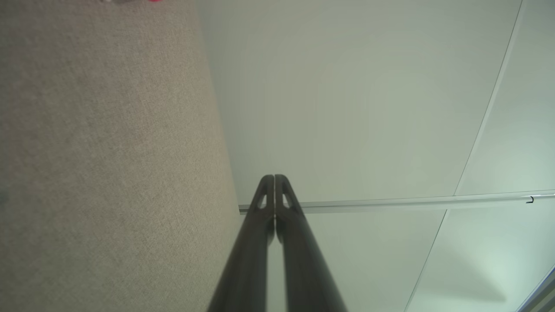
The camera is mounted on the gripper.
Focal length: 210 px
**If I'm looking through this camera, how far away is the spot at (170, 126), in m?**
It's 0.239 m away.

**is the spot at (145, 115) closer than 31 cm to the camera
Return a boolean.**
True

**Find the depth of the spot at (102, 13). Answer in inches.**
6.1 in, roughly.

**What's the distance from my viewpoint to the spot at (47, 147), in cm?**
Maybe 12.1 cm.

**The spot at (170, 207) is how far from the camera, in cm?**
Approximately 23.4 cm.

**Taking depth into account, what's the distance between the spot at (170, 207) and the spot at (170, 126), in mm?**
Estimated: 90 mm.

